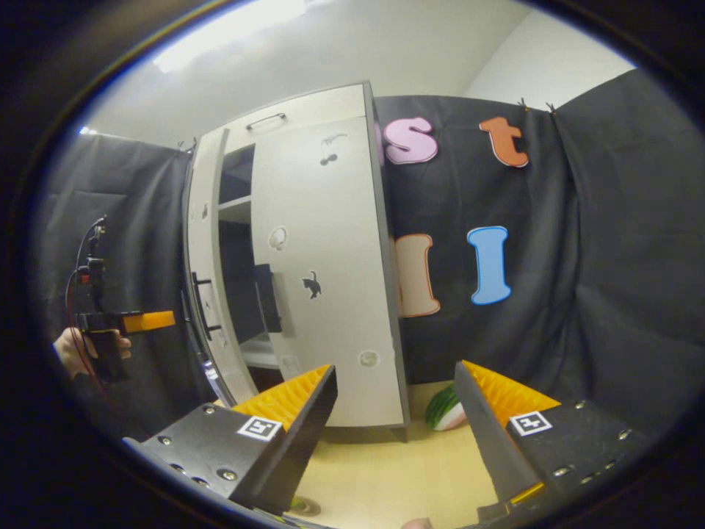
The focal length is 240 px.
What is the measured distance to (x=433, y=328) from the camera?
33.37 inches

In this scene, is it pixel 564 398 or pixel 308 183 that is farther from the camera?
pixel 564 398

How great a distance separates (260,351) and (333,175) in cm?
60.2

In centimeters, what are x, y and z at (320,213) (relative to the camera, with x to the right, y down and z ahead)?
(-6.8, -11.8, 47.4)

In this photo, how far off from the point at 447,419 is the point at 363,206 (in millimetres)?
747

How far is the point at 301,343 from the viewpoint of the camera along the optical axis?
494 mm

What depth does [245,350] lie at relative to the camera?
2.192ft

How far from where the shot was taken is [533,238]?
742 mm

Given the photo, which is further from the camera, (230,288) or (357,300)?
(230,288)

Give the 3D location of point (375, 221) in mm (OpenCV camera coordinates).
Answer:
(44, -96, 459)

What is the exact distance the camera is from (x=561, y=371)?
0.743 metres

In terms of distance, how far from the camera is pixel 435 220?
807 mm

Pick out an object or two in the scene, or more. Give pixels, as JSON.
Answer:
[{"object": "yellow wooden table", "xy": [391, 478]}]

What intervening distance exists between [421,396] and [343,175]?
0.918m

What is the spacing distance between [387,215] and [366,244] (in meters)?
0.085

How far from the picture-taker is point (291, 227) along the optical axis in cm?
48.4

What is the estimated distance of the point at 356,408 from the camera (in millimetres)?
489
